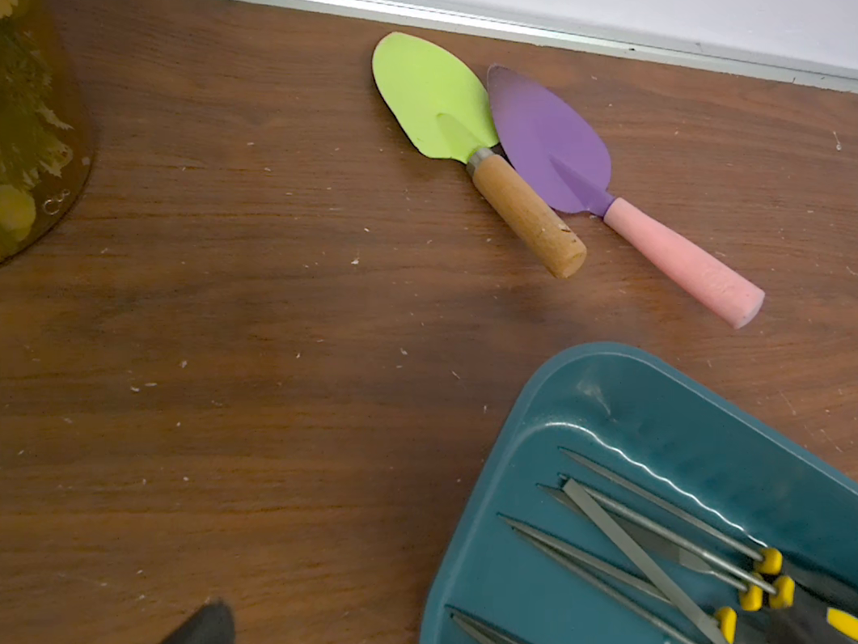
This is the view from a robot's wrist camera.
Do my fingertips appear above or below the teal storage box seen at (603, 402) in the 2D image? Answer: Below
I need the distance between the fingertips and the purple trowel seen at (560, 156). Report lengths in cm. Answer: Approximately 29.7 cm
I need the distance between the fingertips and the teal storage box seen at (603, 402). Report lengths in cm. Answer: Approximately 17.8 cm
